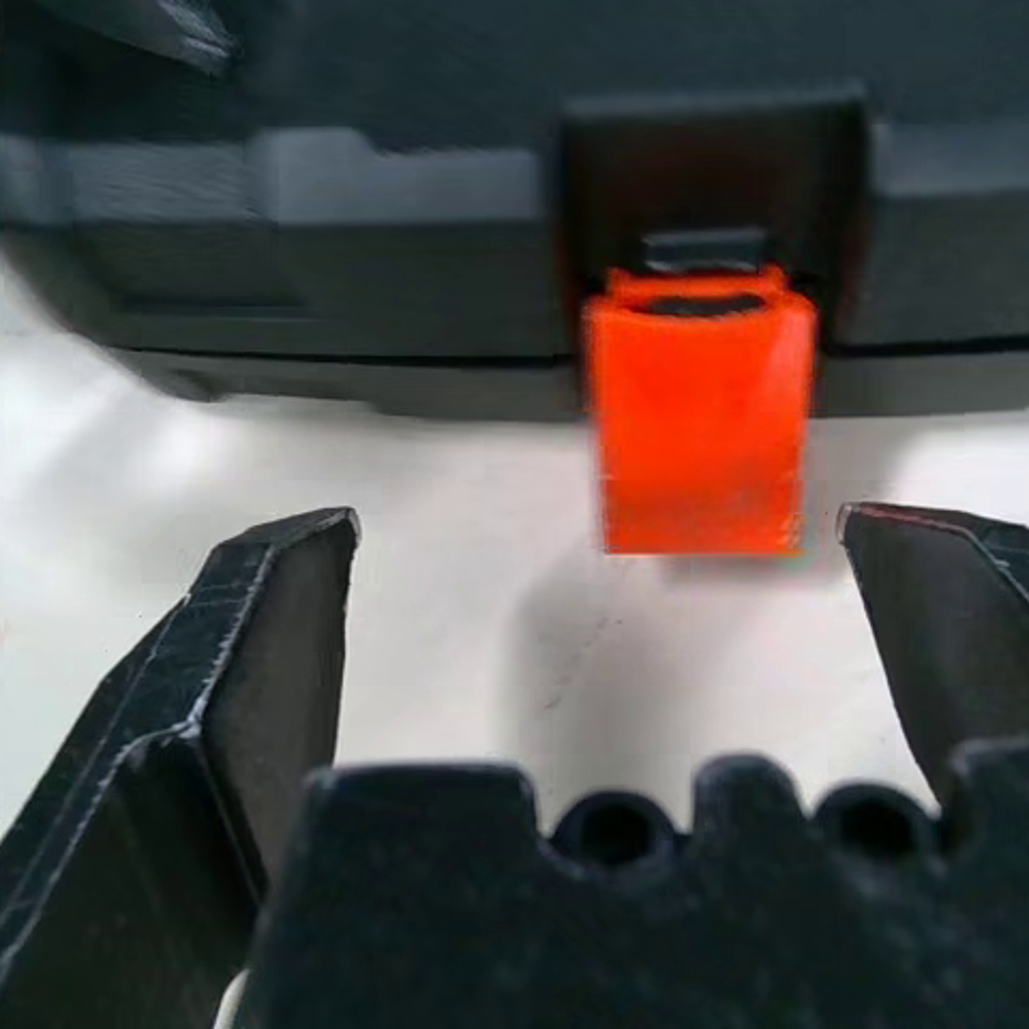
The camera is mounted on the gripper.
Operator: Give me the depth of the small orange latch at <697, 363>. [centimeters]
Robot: ~10.4cm
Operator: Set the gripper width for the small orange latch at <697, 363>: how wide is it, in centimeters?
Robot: ~2.7cm
